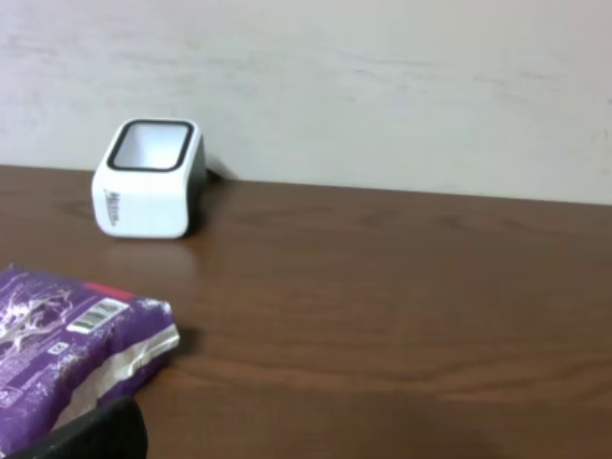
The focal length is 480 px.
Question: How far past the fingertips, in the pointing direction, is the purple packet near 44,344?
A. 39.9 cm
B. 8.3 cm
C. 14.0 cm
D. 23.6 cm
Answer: C. 14.0 cm

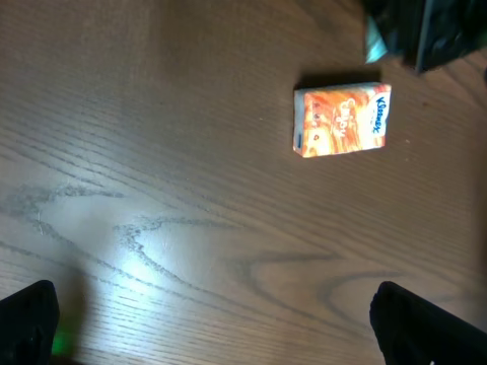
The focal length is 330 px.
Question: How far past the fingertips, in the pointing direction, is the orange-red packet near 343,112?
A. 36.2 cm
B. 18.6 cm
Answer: B. 18.6 cm

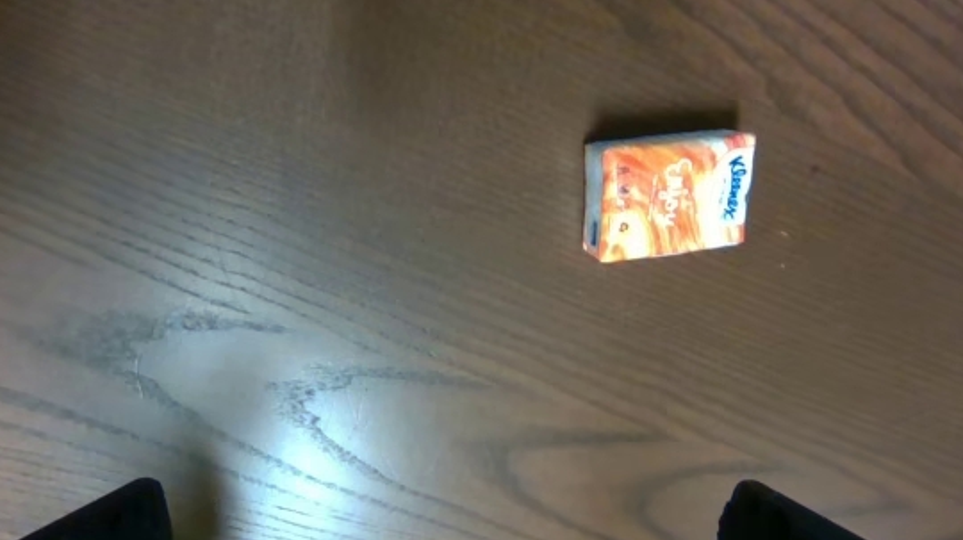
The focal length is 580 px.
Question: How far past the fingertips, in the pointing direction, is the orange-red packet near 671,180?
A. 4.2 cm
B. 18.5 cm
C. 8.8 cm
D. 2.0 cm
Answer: B. 18.5 cm

